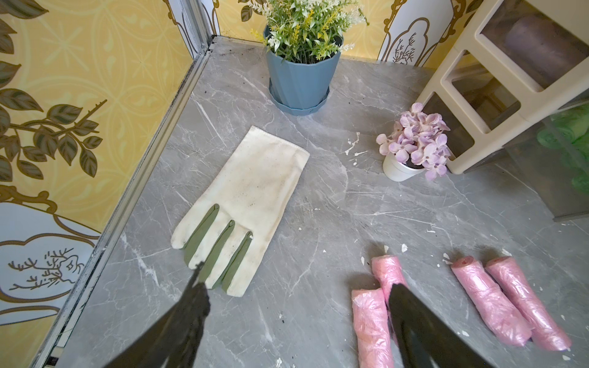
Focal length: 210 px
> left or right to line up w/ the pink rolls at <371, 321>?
Right
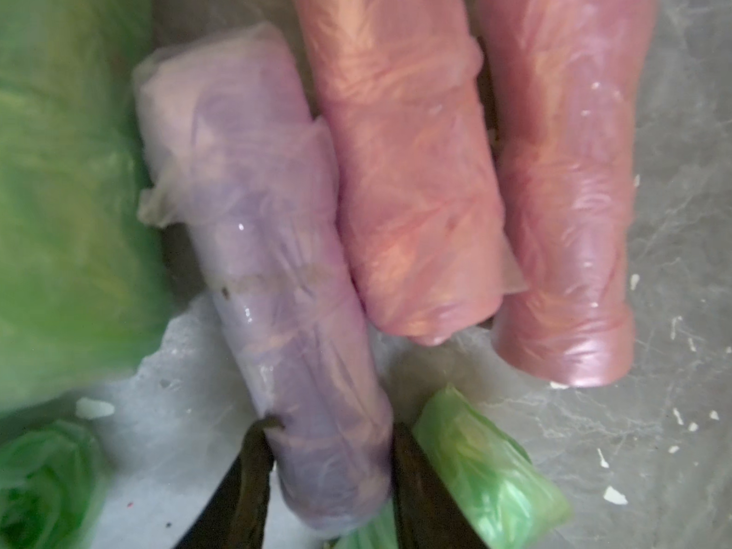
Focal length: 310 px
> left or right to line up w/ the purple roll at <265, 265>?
Left
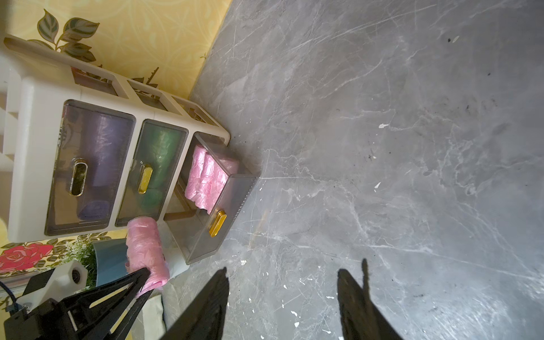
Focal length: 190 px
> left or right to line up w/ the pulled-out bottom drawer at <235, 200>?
Left
